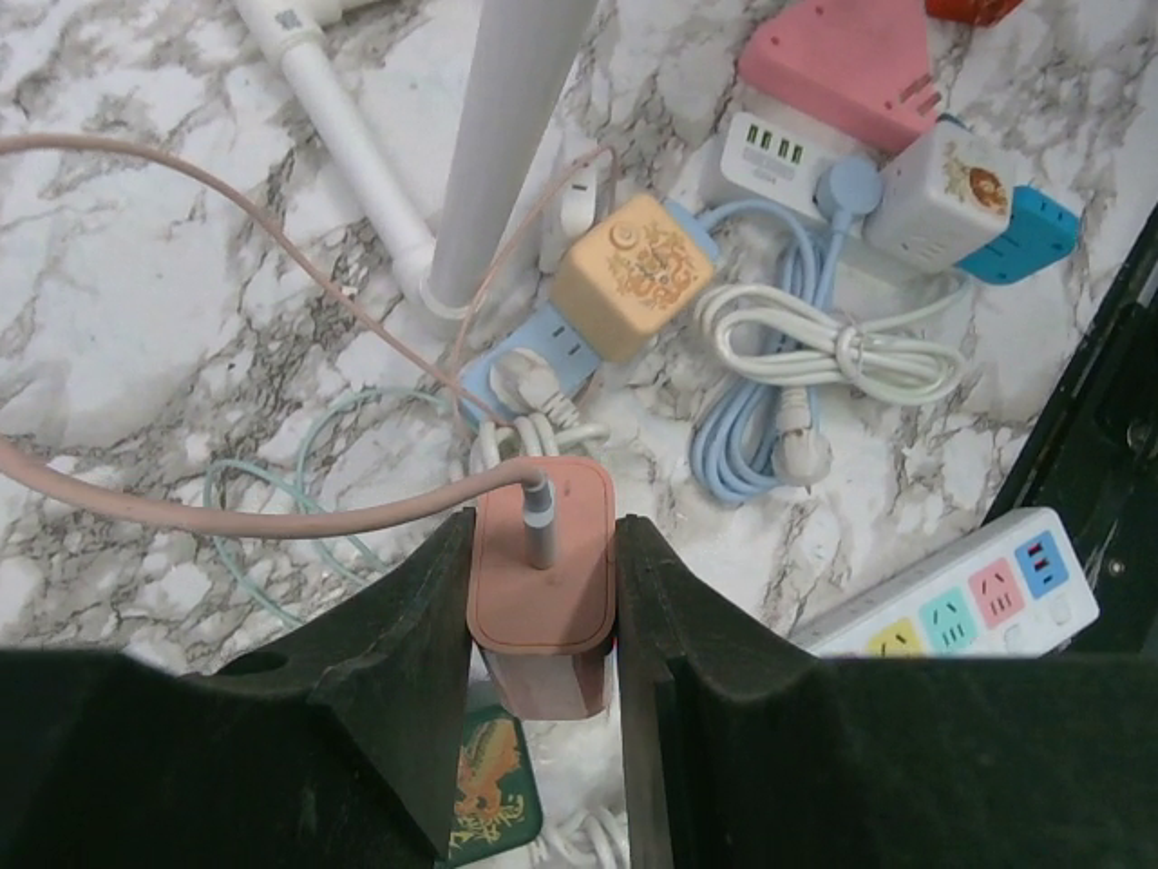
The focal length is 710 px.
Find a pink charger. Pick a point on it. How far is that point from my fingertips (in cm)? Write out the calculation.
Where the fingertips would meet: at (553, 532), depth ≈ 14.9 cm
Pink charger: at (845, 62), depth ≈ 45.6 cm
Forward = object depth − fingertip depth = 45.6 − 14.9 = 30.7 cm
Right of the fingertips ≈ 17.7 cm
Down from the fingertips ≈ -26.6 cm
Total distance = √(forward² + right² + down²) = √(30.7² + 17.7² + (-26.6)²) = 44.3 cm
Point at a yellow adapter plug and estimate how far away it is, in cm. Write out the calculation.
Location: (637, 270)
Opposite edges: (592, 230), (674, 317)
Apparent size = √((674 − 592)² + (317 − 230)²) = 120 px
True size ≈ 5.6 cm
Distance from the camera = focal length × true size / apparent size = 710 × 5.6 / 120 = 33.1 cm
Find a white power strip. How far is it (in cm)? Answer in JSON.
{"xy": [1006, 589], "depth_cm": 43.3}
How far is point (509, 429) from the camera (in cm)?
33.7
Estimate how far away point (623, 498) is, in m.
0.409
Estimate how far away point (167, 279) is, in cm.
36.2
